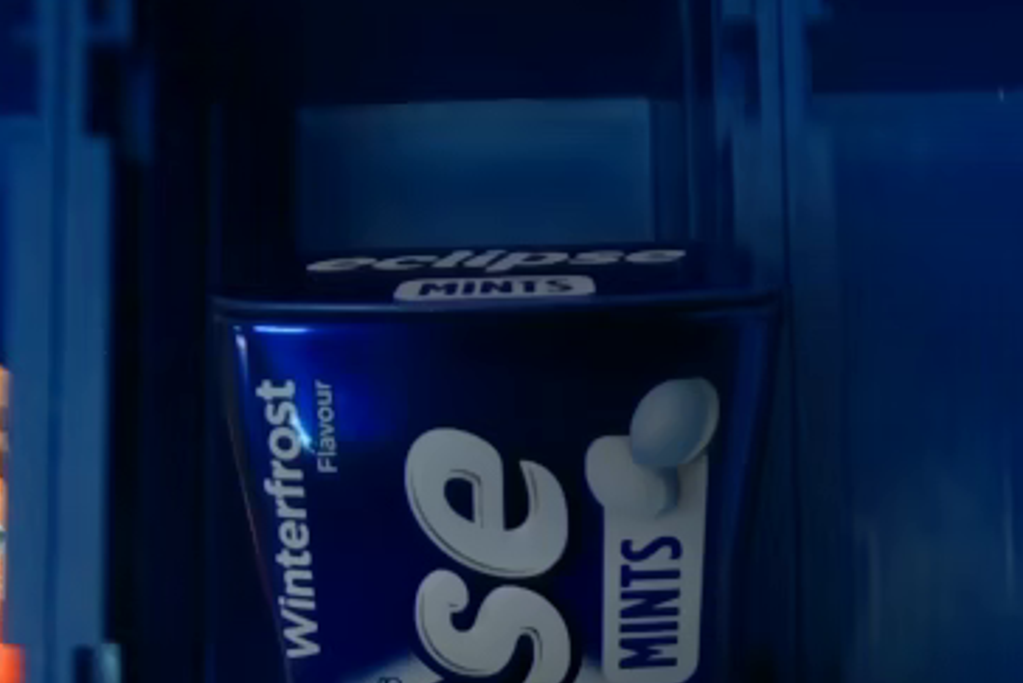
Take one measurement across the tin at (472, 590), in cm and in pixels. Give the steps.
Physical size ≈ 3.4 cm
Edges: (265, 590), (734, 590)
Size in pixels = 734 - 265 = 469 px
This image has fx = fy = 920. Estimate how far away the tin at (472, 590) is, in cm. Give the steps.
Distance = focal length * physical size / size in pixels = 920 * 3.4 / 469 = 6.7 cm
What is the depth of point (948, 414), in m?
0.201
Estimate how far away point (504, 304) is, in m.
0.062
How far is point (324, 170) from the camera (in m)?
0.208
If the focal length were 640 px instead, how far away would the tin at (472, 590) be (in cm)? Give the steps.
Distance = focal length * physical size / size in pixels = 640 * 3.4 / 469 = 4.6 cm
